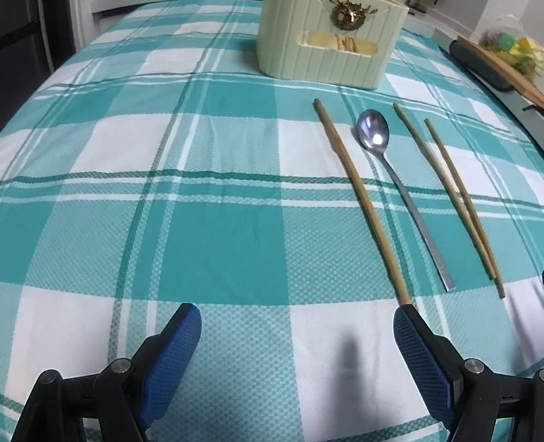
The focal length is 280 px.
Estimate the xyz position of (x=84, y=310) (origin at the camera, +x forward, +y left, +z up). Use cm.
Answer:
(13.0, 10.8, -4.9)

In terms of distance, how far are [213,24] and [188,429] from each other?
57.2cm

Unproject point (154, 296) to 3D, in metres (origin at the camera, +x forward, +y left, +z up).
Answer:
(0.142, 0.065, -0.041)

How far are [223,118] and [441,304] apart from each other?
23.1cm

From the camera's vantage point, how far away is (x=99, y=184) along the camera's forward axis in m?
0.184

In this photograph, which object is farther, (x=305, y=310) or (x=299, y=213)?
(x=299, y=213)

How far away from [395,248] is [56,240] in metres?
0.233

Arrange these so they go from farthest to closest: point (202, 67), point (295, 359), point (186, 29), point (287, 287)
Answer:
point (186, 29), point (202, 67), point (287, 287), point (295, 359)

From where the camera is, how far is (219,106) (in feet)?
0.836

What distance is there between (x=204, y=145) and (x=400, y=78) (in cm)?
33.9

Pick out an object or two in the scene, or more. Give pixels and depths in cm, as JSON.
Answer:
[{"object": "single wooden chopstick", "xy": [362, 199], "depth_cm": 19.7}, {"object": "ribbed cream plastic utensil holder", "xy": [330, 43], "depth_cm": 26.7}, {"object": "steel spoon", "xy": [395, 181], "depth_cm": 21.8}]

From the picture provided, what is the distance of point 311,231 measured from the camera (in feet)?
0.591

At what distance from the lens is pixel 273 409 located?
11.3 cm

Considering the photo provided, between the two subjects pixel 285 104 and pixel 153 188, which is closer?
pixel 153 188

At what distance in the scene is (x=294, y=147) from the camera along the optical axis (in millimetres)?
229

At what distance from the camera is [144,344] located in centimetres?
8.3

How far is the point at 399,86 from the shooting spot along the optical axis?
1.151 feet

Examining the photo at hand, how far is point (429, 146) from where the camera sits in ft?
0.876
